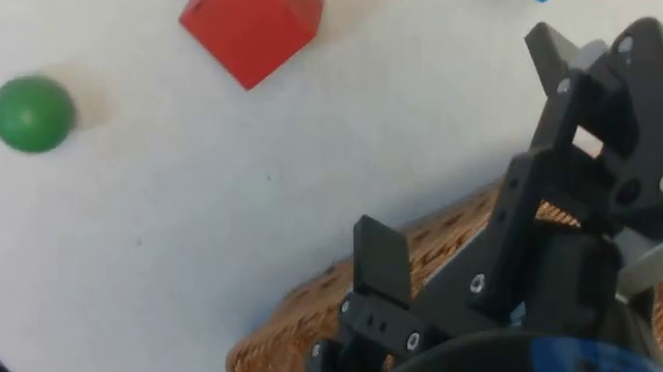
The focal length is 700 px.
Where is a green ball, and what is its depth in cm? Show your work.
Position in the image: (35, 114)
Endpoints: (38, 73), (38, 152)
Size in the image = 152 - 73 = 79 px
Real size ~ 4.6 cm
Distance from the camera = focal length * real size / size in the image = 700 * 4.6 / 79 = 40.8 cm
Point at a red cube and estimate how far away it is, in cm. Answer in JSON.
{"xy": [252, 12], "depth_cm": 34.5}
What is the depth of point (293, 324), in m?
0.460
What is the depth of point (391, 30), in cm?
40.0
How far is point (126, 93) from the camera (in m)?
0.431
